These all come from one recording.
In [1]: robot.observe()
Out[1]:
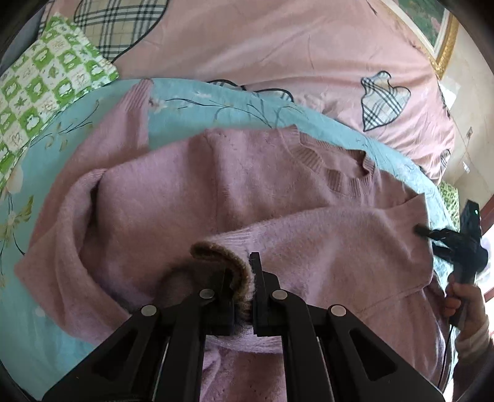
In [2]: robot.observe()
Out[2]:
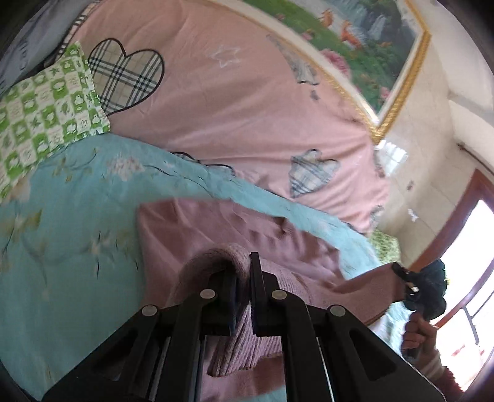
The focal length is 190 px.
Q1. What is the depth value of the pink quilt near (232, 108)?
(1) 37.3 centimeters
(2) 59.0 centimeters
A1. 1

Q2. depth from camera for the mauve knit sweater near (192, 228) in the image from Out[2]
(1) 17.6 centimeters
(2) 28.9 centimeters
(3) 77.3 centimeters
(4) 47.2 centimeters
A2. 2

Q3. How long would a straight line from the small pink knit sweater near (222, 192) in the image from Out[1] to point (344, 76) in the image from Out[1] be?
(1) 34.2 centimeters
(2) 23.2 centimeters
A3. 1

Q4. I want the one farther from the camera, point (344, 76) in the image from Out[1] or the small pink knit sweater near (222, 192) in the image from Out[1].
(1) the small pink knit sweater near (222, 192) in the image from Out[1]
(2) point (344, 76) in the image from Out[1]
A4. 2

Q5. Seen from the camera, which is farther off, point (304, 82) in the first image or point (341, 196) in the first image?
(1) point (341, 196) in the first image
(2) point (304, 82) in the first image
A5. 2

